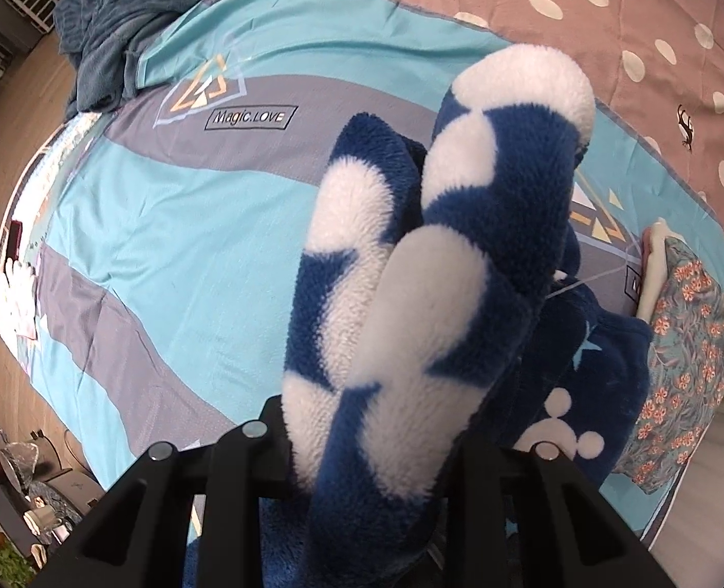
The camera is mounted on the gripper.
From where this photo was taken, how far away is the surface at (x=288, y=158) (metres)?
0.325
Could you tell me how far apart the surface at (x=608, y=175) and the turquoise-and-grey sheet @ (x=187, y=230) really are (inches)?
24.3
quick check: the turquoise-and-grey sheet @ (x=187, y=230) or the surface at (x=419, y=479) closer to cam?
surface at (x=419, y=479)
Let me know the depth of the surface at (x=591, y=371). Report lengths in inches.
8.6
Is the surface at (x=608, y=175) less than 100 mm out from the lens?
no
